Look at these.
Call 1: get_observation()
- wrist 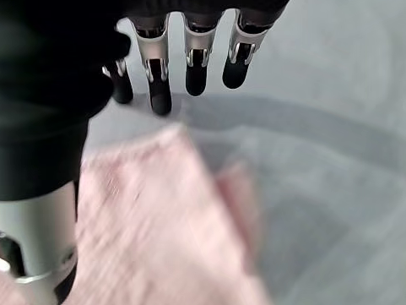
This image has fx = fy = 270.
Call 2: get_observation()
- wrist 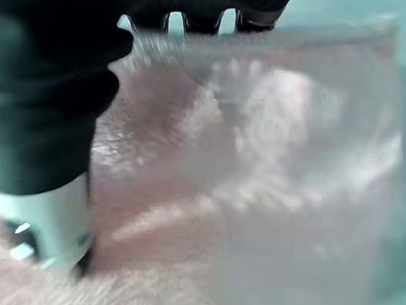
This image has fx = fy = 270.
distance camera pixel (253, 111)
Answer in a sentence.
It's roughly 164 mm from the lens.
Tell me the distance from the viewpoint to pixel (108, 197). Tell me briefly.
Around 125 mm.
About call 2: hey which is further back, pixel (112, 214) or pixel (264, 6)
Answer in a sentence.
Pixel (112, 214) is further away.
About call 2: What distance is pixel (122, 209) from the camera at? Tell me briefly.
About 128 mm.
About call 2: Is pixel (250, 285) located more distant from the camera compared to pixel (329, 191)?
No
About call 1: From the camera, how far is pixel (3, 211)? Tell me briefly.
Approximately 60 mm.
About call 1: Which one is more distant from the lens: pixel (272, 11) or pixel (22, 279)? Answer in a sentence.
Pixel (272, 11) is further.
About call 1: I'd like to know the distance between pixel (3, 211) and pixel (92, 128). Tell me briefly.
Close to 118 mm.
